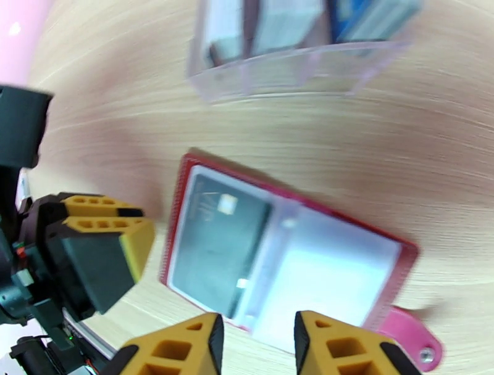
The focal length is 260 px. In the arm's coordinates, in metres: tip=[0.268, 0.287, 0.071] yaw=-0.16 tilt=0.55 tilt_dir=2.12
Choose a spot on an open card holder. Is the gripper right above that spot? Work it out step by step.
Open card holder: at (402, 258)
Where the gripper would land: (296, 271)
Offset right in the picture ≈ 0.060 m
Offset up in the picture ≈ 0.009 m
Picture right, in the arm's axes = (cos(yaw), sin(yaw)) = (cos(-0.16), sin(-0.16)) = (0.987, -0.159)
Picture up, in the arm's axes = (-sin(yaw), cos(yaw)) = (0.159, 0.987)
Move = offset right · picture right + offset up · picture up = 0.060 · (0.987, -0.159) + 0.009 · (0.159, 0.987) = (0.061, -0.001) m
Goal = tip + move = (0.268, 0.287) + (0.061, -0.001) = (0.329, 0.286) m
Length of the move = √(0.061² + (-0.001)²) = 0.061 m
Lined up (within 0.02 m)? 0.061 ≥ 0.02, so no
